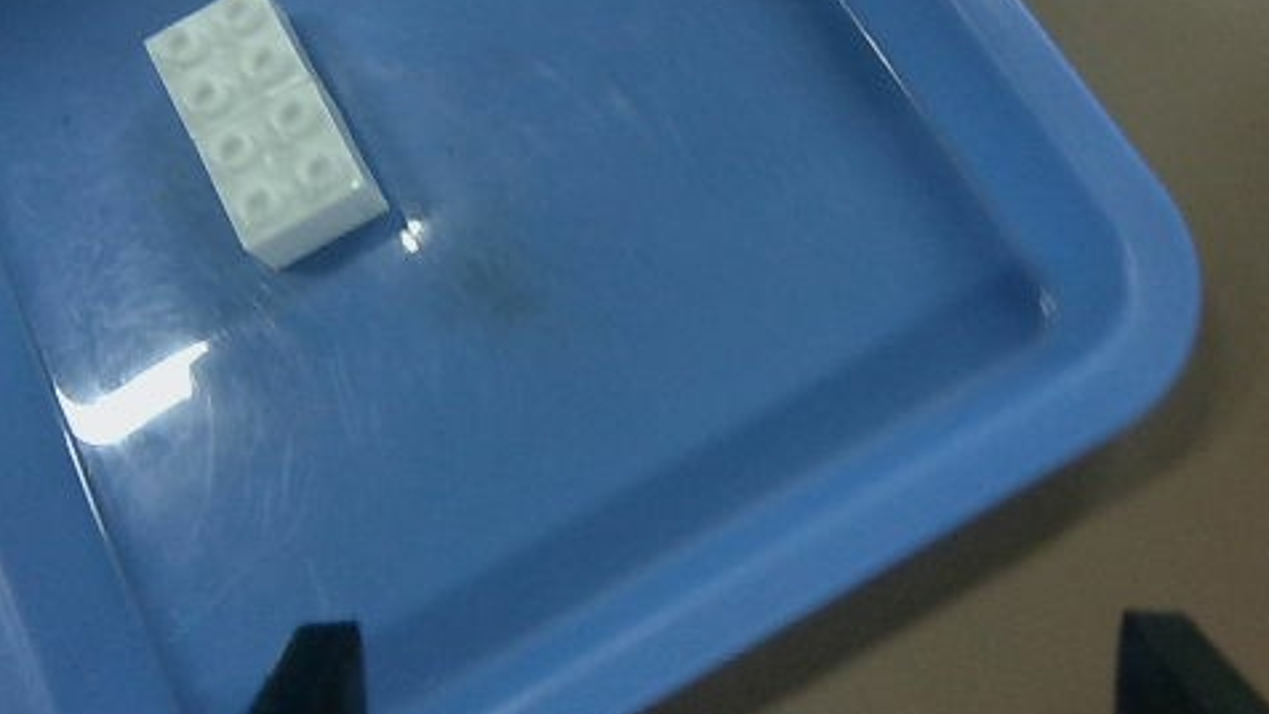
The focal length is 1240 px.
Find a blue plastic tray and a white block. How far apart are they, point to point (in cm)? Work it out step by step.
Blue plastic tray: at (771, 259), depth ≈ 29.3 cm
White block: at (297, 187), depth ≈ 29.3 cm
Difference in the image plane ≈ 11.3 cm
Depth difference = 29.3 - 29.3 = 0.0 cm
Straight-line distance = sqrt(difference in the image plane^2 + depth difference^2) = sqrt(11.3^2 + 0.0^2) = 11.3 cm
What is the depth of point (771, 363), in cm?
28.6
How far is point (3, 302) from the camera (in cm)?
31.1
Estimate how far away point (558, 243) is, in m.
0.300
